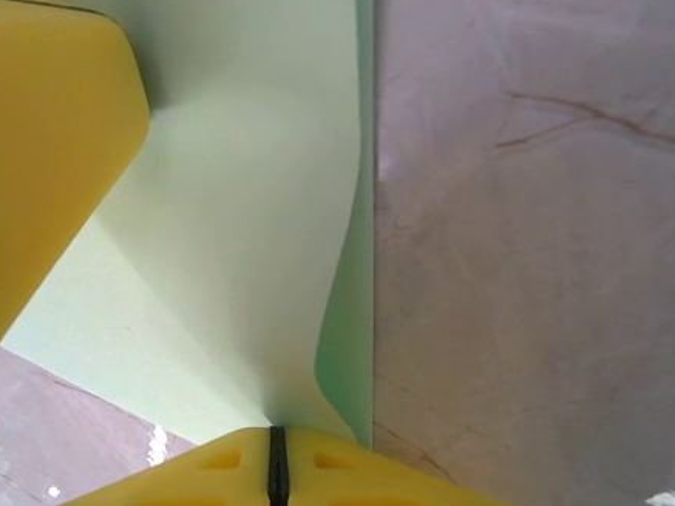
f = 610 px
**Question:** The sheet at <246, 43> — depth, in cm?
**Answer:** It's about 6.6cm away.

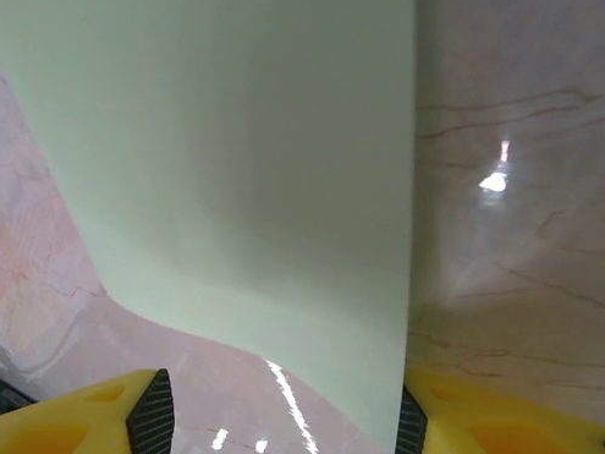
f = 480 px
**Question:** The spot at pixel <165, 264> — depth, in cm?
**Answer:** It's about 11.8cm away.

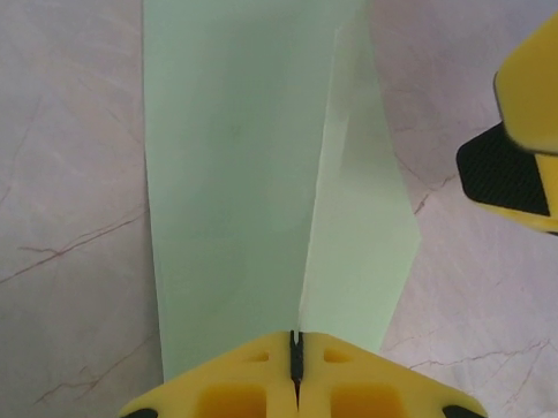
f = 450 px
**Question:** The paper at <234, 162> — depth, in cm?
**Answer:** It's about 13.3cm away.

